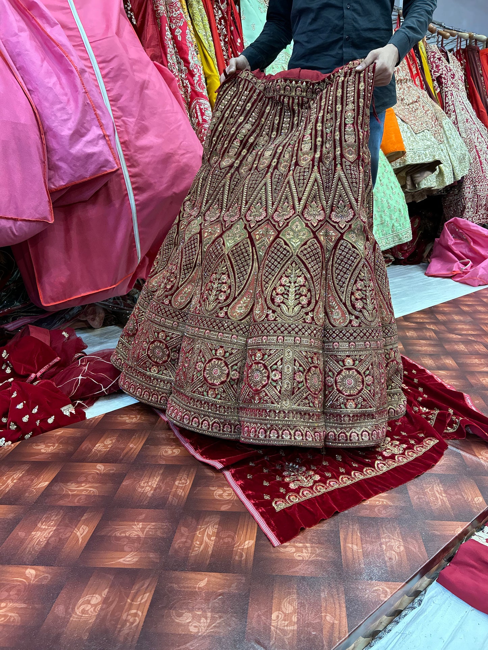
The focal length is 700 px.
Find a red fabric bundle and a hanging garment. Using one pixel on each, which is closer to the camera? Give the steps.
Red fabric bundle: at (88, 377), depth ≈ 223.5 cm
Hanging garment: at (274, 275), depth ≈ 189.2 cm
Compare the depths: 189.2 < 223.5
Closer to the camera: hanging garment
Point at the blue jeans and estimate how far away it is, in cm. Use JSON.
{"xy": [375, 142], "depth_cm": 218.2}
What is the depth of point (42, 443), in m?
1.997
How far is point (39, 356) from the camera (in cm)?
236.5
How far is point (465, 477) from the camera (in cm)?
186.6
